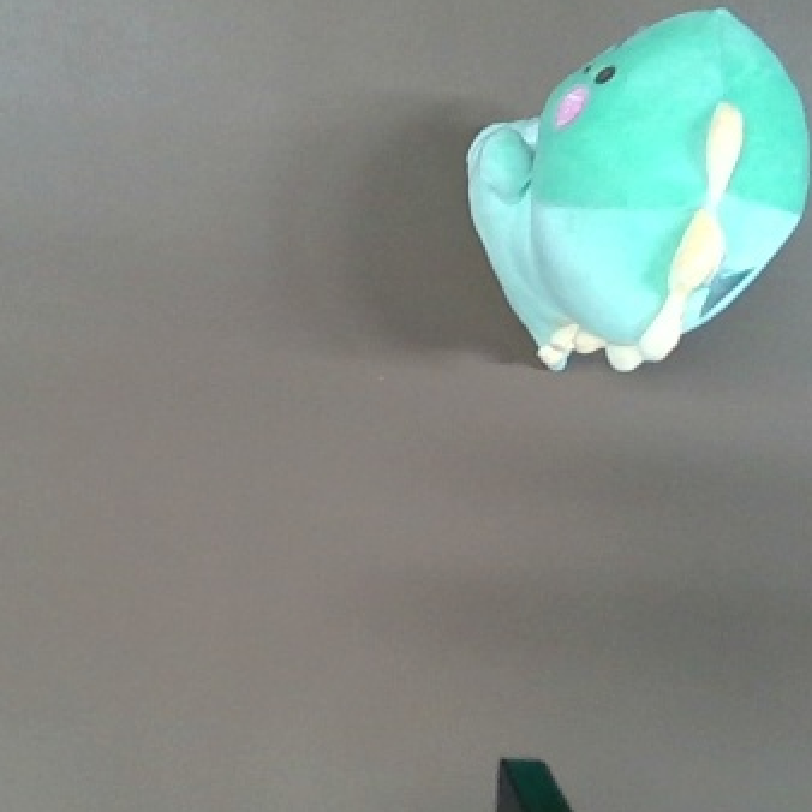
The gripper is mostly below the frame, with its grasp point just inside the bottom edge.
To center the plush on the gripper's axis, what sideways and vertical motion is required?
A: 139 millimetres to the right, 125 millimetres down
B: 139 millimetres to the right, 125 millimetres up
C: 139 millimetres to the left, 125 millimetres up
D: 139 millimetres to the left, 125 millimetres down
B

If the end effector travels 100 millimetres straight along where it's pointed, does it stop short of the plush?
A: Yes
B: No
A

